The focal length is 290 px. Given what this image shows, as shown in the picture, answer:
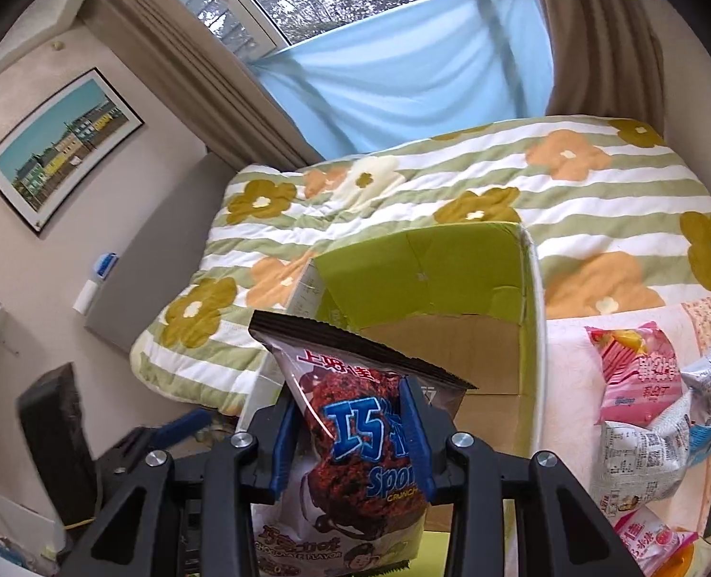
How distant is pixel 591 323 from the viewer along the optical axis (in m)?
0.25

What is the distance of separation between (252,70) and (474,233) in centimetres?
140.8

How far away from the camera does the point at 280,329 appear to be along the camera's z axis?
0.11 m

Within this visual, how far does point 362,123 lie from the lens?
121.7 cm

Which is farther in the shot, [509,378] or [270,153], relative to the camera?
[270,153]

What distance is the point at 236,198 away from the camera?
3.677 ft

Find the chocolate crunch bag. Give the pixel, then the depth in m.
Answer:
[358,443], 0.089 m

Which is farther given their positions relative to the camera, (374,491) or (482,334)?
(482,334)

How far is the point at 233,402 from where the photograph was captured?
0.68 m

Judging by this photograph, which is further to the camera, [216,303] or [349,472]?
[216,303]

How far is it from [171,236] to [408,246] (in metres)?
1.14

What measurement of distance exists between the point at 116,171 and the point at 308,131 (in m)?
0.94

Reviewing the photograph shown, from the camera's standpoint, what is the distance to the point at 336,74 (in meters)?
1.04

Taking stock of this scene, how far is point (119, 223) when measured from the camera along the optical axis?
88.0 centimetres

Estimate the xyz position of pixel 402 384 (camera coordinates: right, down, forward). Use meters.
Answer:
(0.019, 0.038, 0.111)

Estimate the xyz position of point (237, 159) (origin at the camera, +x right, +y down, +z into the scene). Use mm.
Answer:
(-581, -651, 1267)

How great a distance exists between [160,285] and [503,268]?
46.22 inches

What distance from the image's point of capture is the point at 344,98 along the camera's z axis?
3.718ft
